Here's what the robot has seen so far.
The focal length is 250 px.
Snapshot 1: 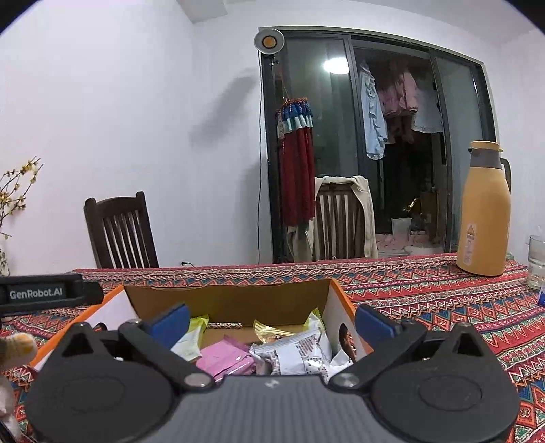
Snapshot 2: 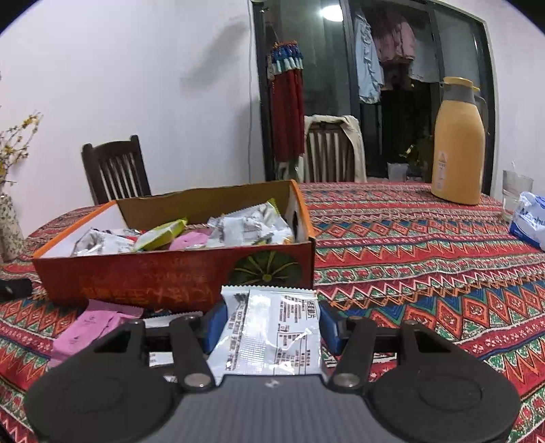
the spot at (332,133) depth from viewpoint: 1.5 metres
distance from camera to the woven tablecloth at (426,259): 0.3 metres
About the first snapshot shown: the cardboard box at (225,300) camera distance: 0.4 metres
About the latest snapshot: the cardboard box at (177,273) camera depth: 0.2 metres
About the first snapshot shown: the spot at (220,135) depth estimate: 1.8 metres
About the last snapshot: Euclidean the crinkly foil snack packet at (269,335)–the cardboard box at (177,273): 0.1 metres
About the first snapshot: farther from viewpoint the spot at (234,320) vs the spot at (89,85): The spot at (89,85)
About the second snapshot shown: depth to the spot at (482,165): 0.4 metres
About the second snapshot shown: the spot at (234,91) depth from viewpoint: 1.6 metres
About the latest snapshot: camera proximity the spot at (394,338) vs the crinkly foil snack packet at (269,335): The spot at (394,338)
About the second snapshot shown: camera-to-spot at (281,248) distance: 0.2 metres
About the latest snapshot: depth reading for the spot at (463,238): 0.3 metres
